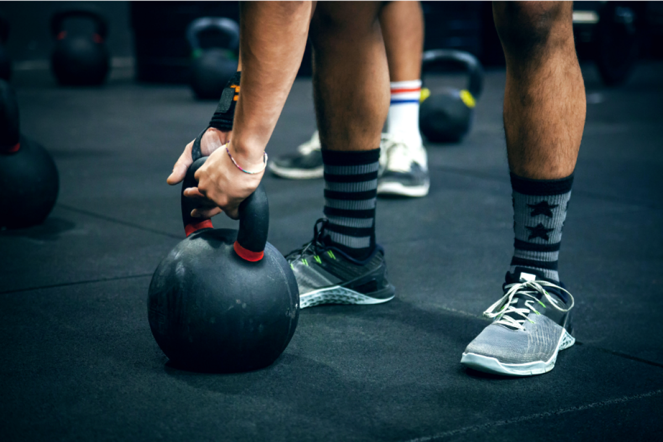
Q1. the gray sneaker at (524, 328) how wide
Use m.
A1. 0.109 metres

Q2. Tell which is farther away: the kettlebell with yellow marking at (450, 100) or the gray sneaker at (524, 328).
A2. the kettlebell with yellow marking

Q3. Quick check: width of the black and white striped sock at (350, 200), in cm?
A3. 7.7 centimetres

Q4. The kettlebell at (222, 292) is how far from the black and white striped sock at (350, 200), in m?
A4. 0.370 metres

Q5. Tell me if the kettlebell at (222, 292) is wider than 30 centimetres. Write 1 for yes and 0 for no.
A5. 0

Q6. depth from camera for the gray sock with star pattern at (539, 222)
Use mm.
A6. 1541 millimetres

